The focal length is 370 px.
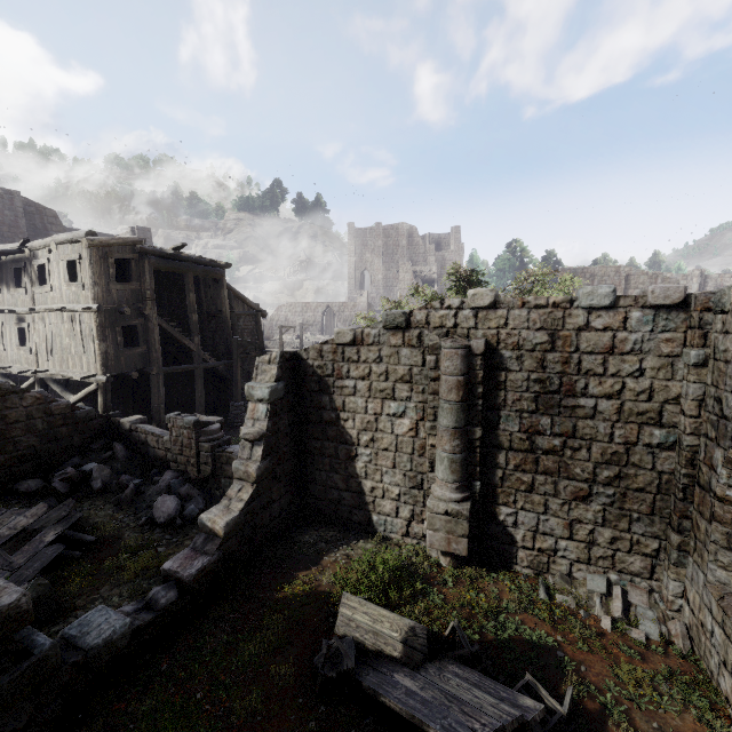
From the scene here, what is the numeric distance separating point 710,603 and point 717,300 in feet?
17.2

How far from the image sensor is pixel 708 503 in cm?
649

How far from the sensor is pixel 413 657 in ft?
20.4

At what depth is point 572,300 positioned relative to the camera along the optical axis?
7.79 metres

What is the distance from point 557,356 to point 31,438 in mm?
16533

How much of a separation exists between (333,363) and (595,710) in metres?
8.42

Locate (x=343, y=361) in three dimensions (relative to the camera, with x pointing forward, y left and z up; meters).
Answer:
(10.17, 0.62, 0.11)

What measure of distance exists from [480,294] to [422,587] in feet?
22.4

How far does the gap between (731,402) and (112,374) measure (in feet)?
61.7

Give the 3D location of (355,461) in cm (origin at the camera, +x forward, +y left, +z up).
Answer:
(1043, 31, -272)

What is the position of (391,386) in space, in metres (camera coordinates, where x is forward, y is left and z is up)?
(9.69, -0.68, -0.53)

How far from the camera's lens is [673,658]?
6605mm

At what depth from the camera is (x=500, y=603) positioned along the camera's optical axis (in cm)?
789

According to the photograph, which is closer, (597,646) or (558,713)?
(558,713)

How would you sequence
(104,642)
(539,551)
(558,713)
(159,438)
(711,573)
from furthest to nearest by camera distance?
(159,438) > (539,551) > (711,573) > (104,642) > (558,713)

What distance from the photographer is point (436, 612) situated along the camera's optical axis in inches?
293

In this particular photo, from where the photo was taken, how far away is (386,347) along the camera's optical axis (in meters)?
9.62

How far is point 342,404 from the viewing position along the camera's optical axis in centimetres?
1036

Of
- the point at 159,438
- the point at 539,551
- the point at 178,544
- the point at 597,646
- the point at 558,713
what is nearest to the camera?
the point at 558,713

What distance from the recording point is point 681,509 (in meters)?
7.12

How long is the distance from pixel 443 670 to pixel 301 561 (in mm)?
4485

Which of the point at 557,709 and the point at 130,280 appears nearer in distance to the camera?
the point at 557,709

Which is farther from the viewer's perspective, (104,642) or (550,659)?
(550,659)
